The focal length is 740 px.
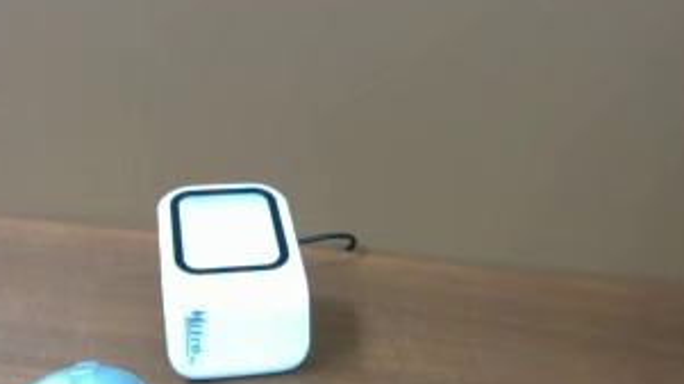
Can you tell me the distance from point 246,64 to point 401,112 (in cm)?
13.4

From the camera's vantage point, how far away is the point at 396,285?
1.950 ft

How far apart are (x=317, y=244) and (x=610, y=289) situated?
0.825 feet

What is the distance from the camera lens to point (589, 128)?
0.59 meters

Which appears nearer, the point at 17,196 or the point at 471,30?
the point at 471,30

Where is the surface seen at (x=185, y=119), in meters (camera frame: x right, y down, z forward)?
(-0.136, -0.062, 0.649)

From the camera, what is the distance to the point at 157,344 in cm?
50.0

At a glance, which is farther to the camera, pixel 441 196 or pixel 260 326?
pixel 441 196

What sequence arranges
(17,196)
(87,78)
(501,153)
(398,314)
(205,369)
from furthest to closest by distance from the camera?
(17,196) > (87,78) > (501,153) > (398,314) > (205,369)

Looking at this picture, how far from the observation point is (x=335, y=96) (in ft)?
2.03

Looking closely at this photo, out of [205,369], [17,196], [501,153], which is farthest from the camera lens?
[17,196]

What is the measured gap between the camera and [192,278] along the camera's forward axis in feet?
1.49

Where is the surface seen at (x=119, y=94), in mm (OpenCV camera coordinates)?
(-195, -84, 654)

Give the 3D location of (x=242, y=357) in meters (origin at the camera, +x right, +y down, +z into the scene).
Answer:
(-0.063, 0.105, 0.458)

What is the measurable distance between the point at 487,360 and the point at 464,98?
216 millimetres

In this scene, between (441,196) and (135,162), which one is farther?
(135,162)

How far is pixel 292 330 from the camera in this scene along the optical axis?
462mm

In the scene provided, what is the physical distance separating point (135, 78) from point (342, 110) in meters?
0.18

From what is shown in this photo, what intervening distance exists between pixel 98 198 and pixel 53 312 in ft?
0.57

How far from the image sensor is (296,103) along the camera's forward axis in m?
0.63

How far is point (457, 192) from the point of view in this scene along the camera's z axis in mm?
625

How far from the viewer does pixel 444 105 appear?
60.4cm

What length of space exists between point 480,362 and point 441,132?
20.3 centimetres
